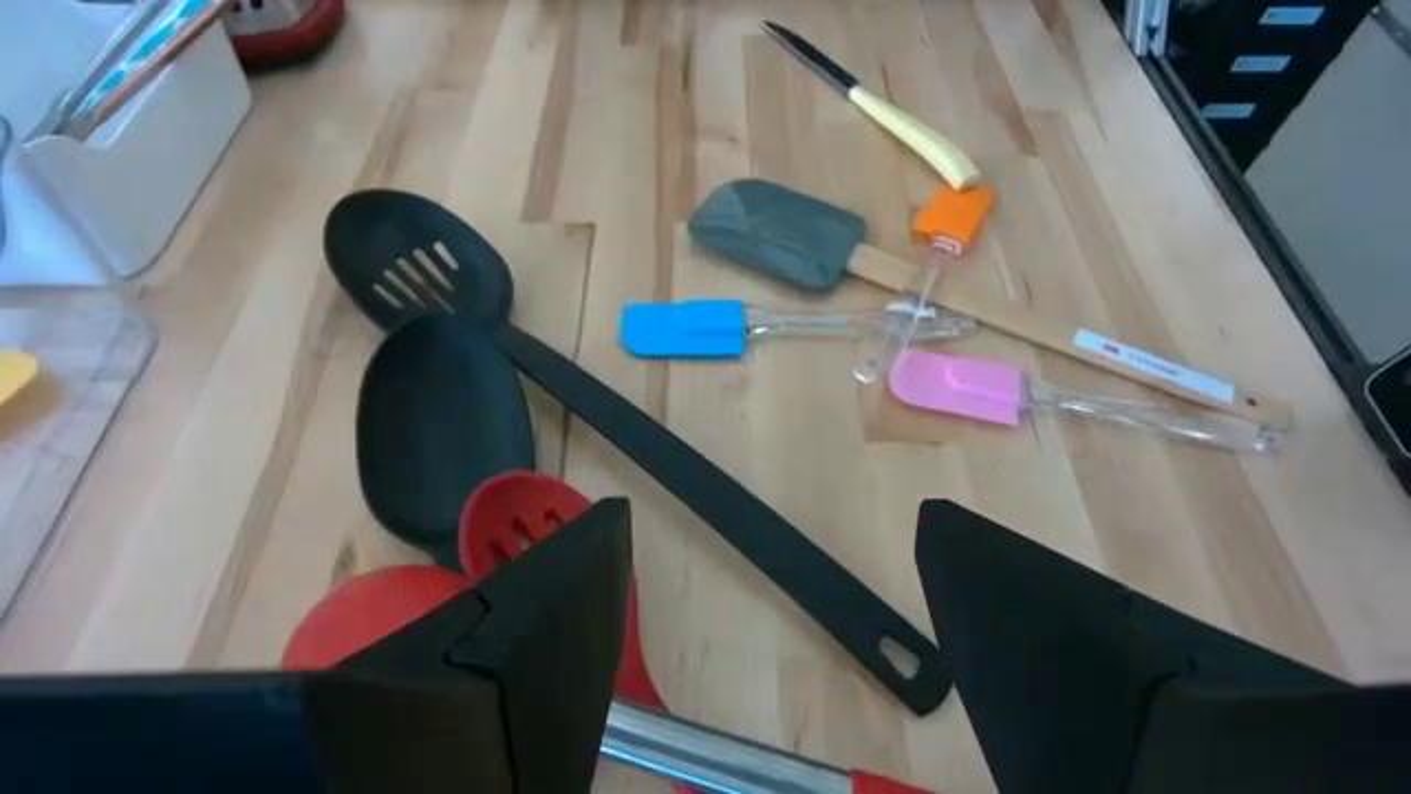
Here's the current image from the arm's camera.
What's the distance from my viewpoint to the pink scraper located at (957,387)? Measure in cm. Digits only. 32.7
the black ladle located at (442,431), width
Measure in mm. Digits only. 70
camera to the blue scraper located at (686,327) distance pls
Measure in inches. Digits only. 13.6
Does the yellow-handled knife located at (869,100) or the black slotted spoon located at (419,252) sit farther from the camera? yellow-handled knife
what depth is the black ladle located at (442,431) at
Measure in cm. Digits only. 29.5
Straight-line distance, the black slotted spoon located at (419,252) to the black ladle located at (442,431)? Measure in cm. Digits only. 11.8
